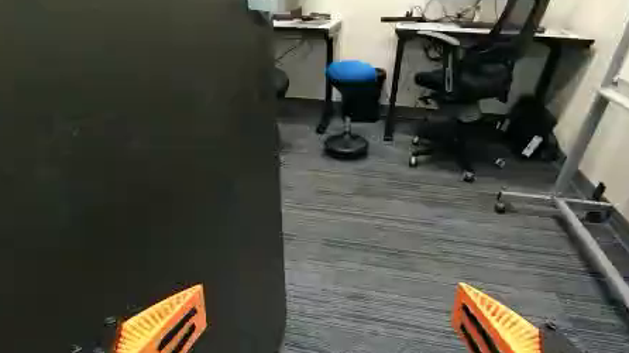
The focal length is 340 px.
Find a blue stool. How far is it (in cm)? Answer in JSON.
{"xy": [358, 82], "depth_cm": 202.3}
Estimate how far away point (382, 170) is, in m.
2.231
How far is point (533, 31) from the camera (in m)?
1.737
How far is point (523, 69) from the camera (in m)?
2.615
